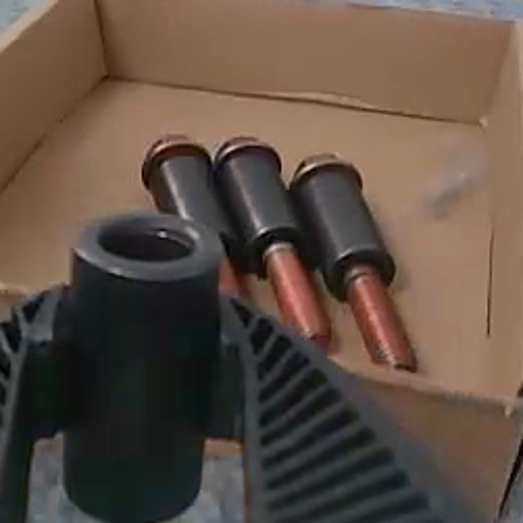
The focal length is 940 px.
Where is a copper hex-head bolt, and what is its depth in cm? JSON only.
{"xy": [355, 259], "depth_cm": 23.7}
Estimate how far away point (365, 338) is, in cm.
22.4
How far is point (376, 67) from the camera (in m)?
0.317
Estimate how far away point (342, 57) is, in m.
0.319
